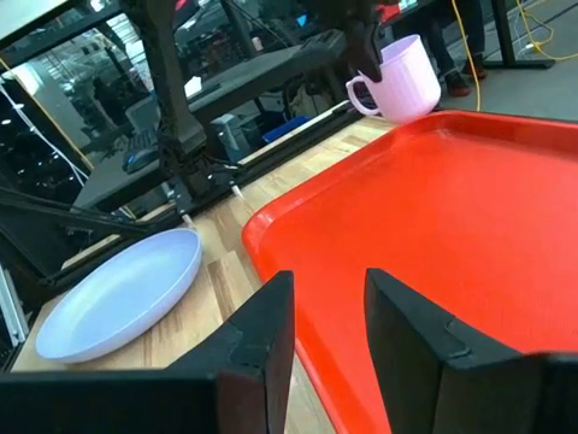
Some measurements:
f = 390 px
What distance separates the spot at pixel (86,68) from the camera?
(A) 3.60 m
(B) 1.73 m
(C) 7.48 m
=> A
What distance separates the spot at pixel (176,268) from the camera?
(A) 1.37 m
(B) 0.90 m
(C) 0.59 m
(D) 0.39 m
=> C
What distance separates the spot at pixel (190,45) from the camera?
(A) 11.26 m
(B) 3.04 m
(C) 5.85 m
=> B
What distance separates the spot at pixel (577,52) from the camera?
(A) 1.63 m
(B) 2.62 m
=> B
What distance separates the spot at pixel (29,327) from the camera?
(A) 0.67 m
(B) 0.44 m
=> A
